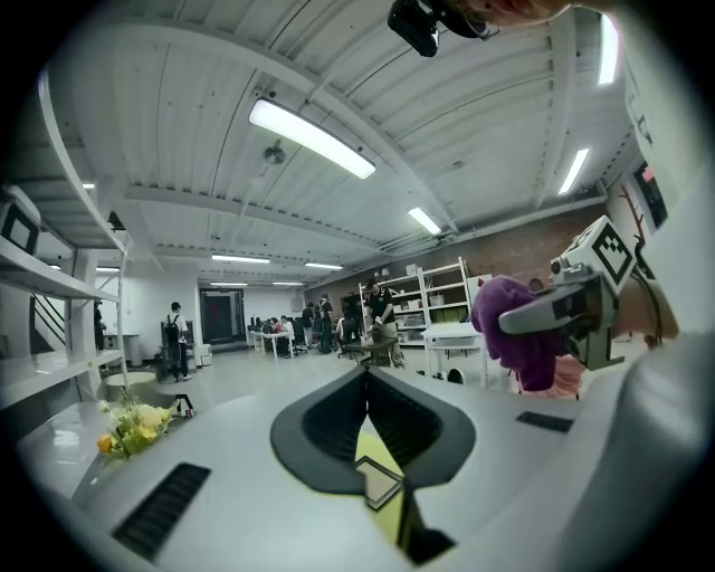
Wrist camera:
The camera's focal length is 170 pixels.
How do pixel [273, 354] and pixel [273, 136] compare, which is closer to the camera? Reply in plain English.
The closer one is pixel [273, 136].

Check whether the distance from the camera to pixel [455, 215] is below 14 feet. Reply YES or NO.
YES

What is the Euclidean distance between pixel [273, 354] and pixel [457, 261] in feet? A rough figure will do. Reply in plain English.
About 20 feet apart.

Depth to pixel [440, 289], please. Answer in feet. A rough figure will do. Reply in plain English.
13 feet or so.

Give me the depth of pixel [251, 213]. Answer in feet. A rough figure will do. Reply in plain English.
7 feet.

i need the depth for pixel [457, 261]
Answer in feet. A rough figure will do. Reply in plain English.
Somewhere near 13 feet.

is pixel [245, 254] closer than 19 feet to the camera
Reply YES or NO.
YES

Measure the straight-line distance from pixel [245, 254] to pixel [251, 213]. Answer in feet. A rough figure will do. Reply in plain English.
~7 feet

